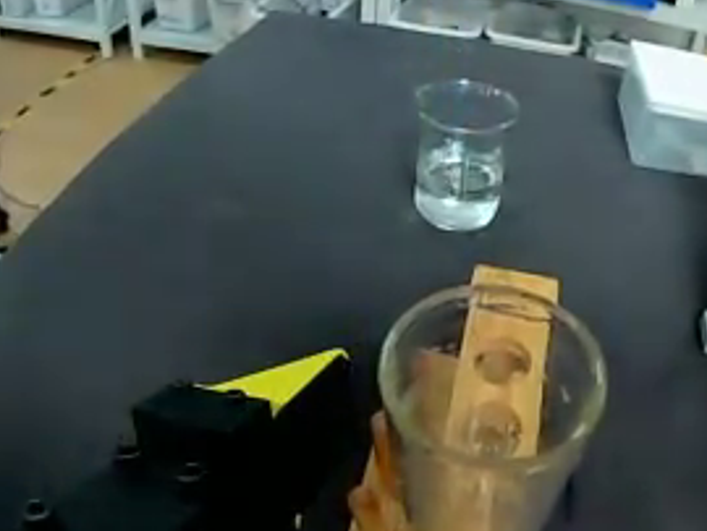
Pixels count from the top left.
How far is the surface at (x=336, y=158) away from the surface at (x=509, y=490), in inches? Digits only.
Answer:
14.9
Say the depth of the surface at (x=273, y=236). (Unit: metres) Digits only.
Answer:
0.369
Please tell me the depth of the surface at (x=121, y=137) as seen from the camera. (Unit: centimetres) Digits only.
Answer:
45.6
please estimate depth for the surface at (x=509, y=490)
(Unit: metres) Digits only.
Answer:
0.070
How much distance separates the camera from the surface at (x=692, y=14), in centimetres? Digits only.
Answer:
134.3
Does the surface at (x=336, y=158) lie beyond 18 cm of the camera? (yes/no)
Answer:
Yes
